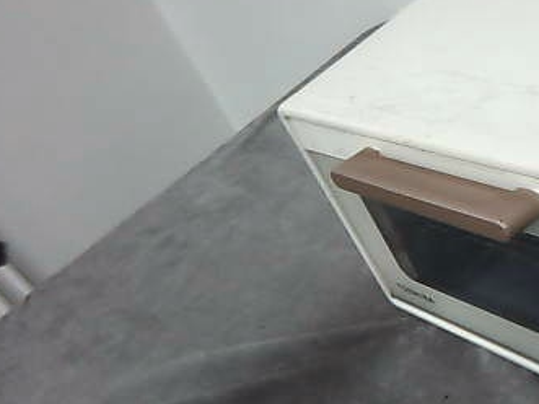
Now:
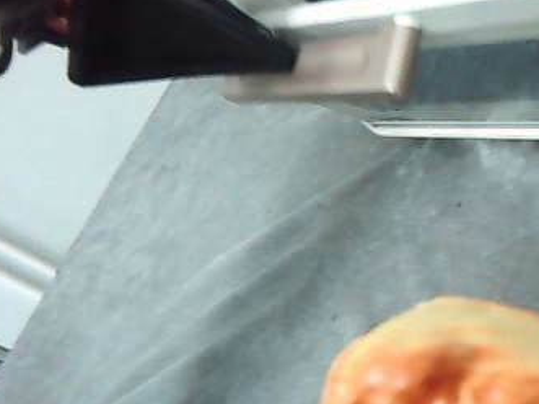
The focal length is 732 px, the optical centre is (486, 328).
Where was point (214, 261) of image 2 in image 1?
[190, 354]
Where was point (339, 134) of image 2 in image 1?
[353, 281]
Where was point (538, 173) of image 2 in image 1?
[528, 400]
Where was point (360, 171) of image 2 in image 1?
[362, 326]
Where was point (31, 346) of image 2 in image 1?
out of view
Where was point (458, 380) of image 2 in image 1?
out of view
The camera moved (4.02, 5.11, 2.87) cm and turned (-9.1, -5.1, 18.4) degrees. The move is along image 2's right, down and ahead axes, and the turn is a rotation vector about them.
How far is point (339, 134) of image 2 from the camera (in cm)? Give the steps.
In image 1: (353, 281)
Lens distortion: small
With the camera's turn undone = (353, 281) rotated by (9.1, 5.1, -18.4) degrees = (390, 200)
Disparity in y = 200 − 134 = 66 px
Pixels from centre = 200 − 328 = -128 px
Depth = (focal length × move down − pixels from centre × move ahead) / disparity = (732 × 5.11 − (-128) × 2.87) / 66 = (3740.52 − (-367.36)) / 66 = 4107.88 / 66 = 62.2 cm
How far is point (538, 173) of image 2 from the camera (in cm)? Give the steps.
In image 1: (528, 400)
Lens distortion: small
With the camera's turn undone = (528, 400) rotated by (9.1, 5.1, -18.4) degrees = (595, 258)
Disparity in y = 258 − 173 = 85 px
Pixels from centre = 258 − 328 = -70 px
Depth = (focal length × move down − pixels from centre × move ahead) / disparity = (732 × 5.11 − (-70) × 2.87) / 85 = (3740.52 − (-200.9)) / 85 = 3941.42 / 85 = 46.4 cm
